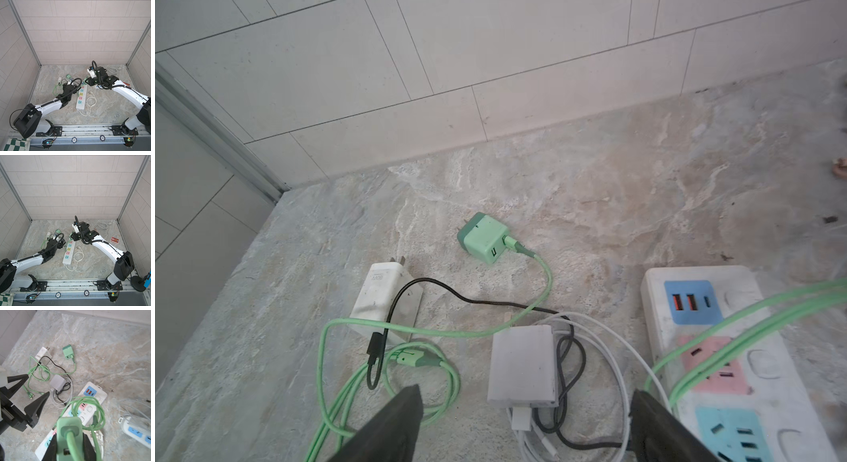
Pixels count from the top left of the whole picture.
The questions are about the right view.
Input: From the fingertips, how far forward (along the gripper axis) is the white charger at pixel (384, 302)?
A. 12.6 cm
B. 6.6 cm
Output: A.
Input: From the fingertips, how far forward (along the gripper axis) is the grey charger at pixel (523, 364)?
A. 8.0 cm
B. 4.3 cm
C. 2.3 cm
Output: A.
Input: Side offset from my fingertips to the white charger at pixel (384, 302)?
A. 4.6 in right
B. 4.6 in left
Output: B.
